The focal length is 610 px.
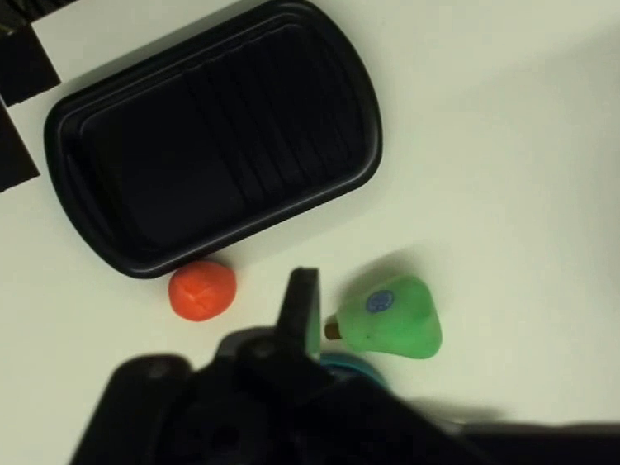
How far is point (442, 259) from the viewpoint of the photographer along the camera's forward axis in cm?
50.1

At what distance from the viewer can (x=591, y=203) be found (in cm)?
47.9

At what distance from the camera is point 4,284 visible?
1.774 feet

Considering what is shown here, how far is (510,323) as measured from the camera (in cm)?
50.8

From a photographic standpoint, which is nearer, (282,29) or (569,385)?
(282,29)

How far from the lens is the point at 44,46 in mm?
501

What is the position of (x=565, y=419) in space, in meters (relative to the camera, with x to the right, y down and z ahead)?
(0.226, 0.165, 0.524)

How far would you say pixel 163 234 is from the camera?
1.695ft

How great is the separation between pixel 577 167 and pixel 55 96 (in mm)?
428

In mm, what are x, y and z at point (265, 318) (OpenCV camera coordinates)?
(-37, 73, 526)

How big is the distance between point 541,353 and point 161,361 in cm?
46.6

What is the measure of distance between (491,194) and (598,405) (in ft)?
0.70

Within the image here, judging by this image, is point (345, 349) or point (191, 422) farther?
point (345, 349)

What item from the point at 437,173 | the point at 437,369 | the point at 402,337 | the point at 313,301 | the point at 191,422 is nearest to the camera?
the point at 191,422

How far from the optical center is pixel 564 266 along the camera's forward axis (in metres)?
0.49

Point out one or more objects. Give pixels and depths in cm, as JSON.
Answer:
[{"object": "pear", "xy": [402, 317], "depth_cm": 45.0}]

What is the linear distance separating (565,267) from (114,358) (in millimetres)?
394

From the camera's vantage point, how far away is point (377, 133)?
457 mm
